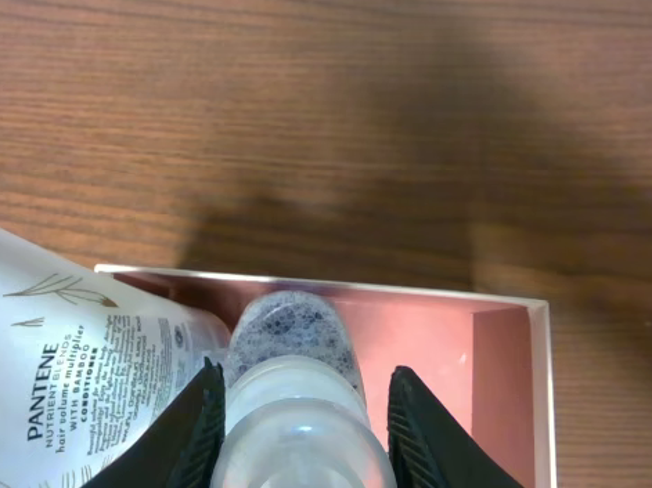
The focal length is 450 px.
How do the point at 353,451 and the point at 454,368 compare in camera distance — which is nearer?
the point at 353,451

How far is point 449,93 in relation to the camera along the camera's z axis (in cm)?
30.4

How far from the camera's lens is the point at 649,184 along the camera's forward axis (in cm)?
29.1

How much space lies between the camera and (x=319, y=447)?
0.250 feet

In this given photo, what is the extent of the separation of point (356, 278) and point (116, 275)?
0.459 feet

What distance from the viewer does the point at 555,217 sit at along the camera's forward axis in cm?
28.7

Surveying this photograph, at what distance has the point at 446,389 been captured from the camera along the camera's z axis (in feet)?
0.868

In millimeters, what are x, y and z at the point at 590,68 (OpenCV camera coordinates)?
(179, -119, 307)

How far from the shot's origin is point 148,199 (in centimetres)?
28.9

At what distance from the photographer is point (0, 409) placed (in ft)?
0.298

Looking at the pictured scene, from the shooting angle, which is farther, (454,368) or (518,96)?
(518,96)

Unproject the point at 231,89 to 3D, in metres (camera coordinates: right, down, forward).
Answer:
(-0.064, -0.106, 0.304)

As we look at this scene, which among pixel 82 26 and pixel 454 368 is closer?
pixel 454 368

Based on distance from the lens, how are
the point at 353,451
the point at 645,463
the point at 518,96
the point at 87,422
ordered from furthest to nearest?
the point at 518,96
the point at 645,463
the point at 87,422
the point at 353,451

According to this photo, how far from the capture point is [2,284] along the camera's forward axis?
8.9 cm

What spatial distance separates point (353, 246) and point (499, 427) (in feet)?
0.415

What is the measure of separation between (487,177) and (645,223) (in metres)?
0.100

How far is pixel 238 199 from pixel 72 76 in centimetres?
15.2

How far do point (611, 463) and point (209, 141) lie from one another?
1.014 ft

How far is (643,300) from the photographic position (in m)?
0.277

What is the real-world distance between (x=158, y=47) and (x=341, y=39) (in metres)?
0.129

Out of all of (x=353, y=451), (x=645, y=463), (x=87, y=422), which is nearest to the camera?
(x=353, y=451)

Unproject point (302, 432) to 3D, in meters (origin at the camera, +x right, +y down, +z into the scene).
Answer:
(-0.004, 0.033, 0.078)
